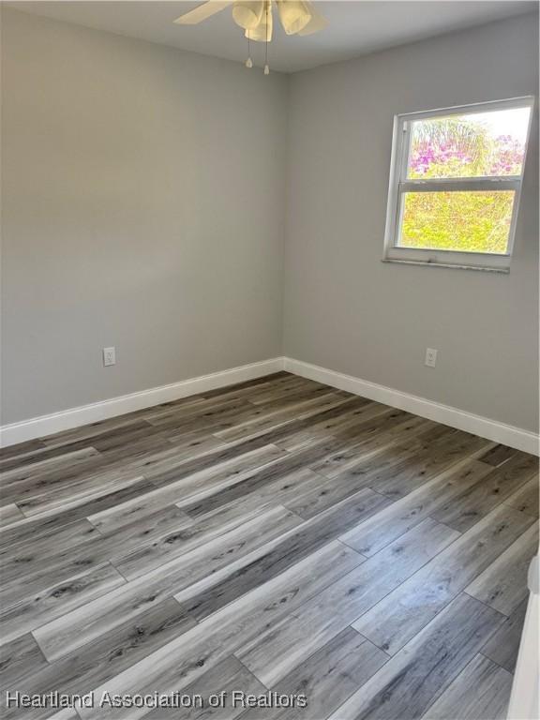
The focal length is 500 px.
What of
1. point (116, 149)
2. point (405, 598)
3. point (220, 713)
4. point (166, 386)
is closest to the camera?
point (220, 713)

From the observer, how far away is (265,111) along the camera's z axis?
12.2 ft

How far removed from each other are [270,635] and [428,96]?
3000 mm

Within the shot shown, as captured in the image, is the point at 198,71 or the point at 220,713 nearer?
the point at 220,713

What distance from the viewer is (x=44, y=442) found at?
118 inches

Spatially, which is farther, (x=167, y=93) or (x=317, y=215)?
(x=317, y=215)

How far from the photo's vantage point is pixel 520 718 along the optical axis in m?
0.80

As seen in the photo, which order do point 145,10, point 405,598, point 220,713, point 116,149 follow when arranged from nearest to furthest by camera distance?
point 220,713 → point 405,598 → point 145,10 → point 116,149

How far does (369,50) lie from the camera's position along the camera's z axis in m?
3.12

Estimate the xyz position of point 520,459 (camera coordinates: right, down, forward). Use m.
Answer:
(1.44, 0.57, 2.83)

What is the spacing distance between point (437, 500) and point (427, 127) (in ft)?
7.42

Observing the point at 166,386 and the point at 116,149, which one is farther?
the point at 166,386

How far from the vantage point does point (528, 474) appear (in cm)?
268

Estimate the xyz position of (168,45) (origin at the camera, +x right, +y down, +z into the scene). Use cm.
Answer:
(-63, -195, 307)

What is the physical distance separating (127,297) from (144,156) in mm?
904

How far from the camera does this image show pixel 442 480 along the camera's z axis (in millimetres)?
2637

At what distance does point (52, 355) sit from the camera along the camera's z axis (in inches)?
118

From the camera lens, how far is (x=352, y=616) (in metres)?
1.76

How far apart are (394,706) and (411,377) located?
228 cm

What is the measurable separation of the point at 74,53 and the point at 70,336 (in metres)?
1.59

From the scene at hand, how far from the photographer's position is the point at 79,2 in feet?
7.88

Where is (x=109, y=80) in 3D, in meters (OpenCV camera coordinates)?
(-0.94, -1.64, 2.90)

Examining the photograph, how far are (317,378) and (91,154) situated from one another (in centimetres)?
232
